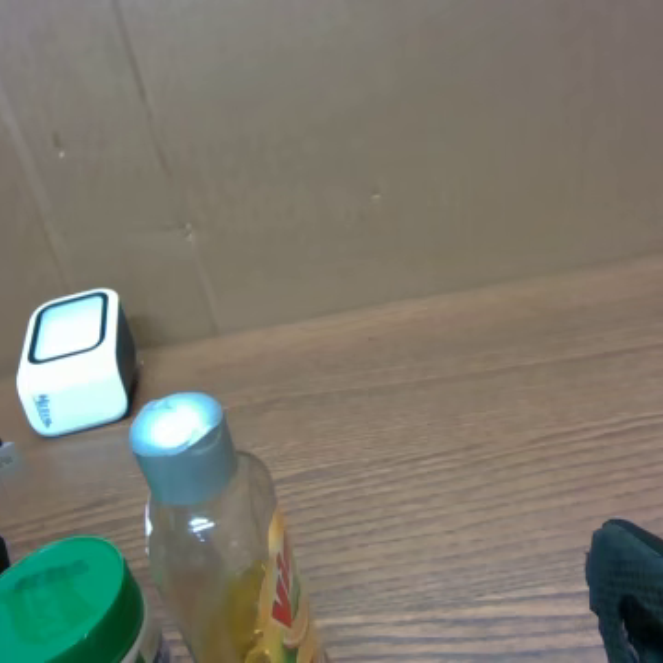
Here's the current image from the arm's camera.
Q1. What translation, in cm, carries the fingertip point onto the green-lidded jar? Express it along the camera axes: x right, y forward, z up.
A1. (-9.2, 14.0, -7.7)

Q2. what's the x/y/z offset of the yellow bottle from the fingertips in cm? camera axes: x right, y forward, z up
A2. (-2.6, 9.9, -3.7)

